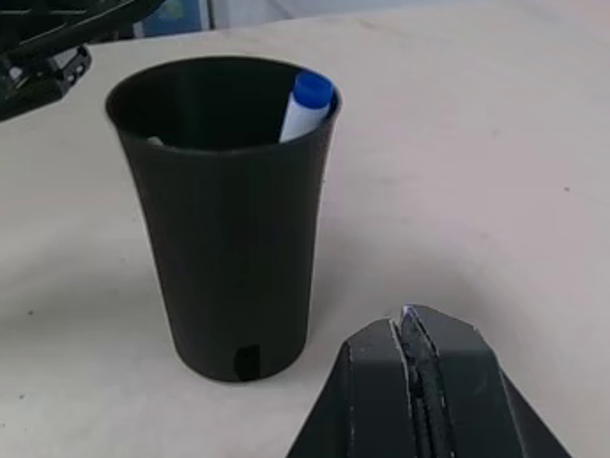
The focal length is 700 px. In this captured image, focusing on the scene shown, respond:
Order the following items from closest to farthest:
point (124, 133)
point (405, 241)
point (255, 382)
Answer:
point (124, 133), point (255, 382), point (405, 241)

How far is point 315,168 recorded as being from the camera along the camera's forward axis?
0.878ft

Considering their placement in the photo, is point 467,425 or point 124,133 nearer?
point 467,425

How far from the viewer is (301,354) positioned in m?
0.31

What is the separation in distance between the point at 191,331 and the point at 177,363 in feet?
0.10

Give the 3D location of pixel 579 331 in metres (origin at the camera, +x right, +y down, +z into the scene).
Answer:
(0.128, 0.048, 0.318)

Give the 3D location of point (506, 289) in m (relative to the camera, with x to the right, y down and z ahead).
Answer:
(0.102, 0.030, 0.347)

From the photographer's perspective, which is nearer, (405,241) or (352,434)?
(352,434)

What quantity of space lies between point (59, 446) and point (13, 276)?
0.13 metres

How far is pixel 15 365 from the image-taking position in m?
0.32

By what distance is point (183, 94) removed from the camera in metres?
0.30

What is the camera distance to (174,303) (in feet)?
0.94

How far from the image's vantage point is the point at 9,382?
1.003ft

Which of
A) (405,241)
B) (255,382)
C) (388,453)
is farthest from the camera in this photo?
(405,241)

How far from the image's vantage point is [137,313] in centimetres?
34.1

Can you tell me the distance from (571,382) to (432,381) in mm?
244

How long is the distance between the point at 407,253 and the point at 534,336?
8.7 centimetres

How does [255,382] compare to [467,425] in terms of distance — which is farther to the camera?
[255,382]

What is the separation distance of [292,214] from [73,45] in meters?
0.09

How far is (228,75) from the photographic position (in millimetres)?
301

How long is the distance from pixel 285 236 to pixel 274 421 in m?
0.08

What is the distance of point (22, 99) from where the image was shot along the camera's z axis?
0.25m

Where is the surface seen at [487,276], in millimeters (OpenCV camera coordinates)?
(94, 25, 357)
